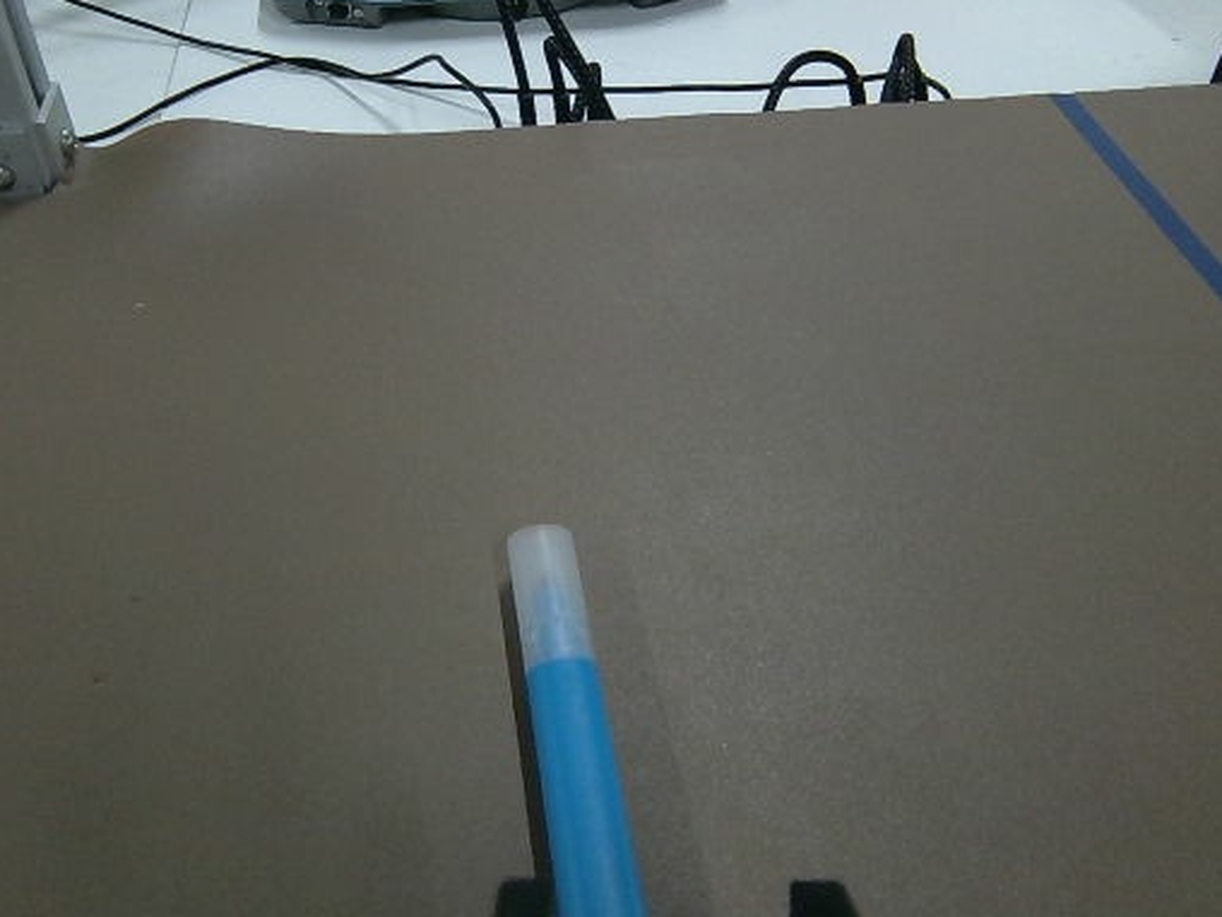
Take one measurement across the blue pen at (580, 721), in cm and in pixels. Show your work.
True size: about 1.5 cm
Edge pixels: (534, 728), (608, 718)
Size in pixels = sqrt((608 - 534)^2 + (728 - 718)^2) = 75 px
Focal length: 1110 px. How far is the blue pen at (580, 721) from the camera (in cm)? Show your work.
Depth = focal length * true size / size in pixels = 1110 * 1.5 / 75 = 22.2 cm
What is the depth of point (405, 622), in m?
0.255
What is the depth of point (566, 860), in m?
0.207
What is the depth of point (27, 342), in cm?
32.3
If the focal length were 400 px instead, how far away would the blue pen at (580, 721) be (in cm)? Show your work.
Depth = focal length * true size / size in pixels = 400 * 1.5 / 75 = 8.0 cm
